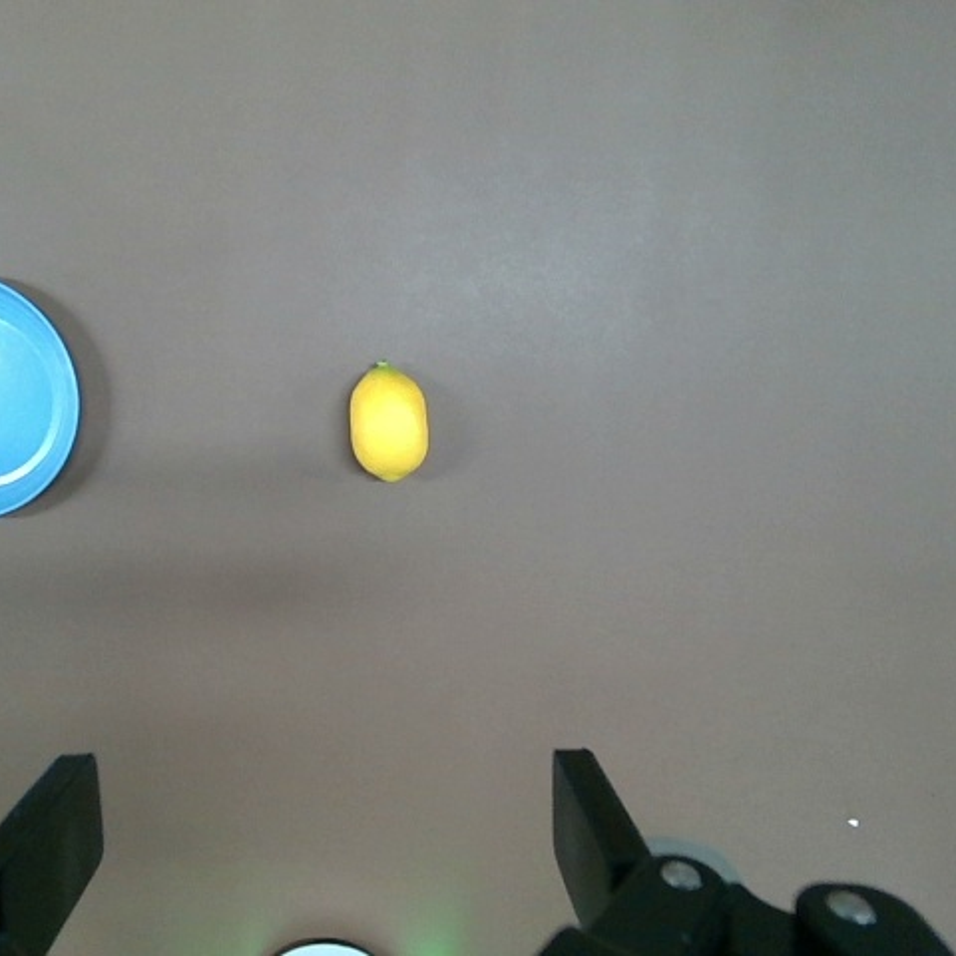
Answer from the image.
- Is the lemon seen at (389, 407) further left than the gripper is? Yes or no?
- no
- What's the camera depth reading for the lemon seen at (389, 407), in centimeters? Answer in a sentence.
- It's about 57.0 cm away.
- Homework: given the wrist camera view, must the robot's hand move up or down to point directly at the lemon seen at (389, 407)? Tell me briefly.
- Direction: up.
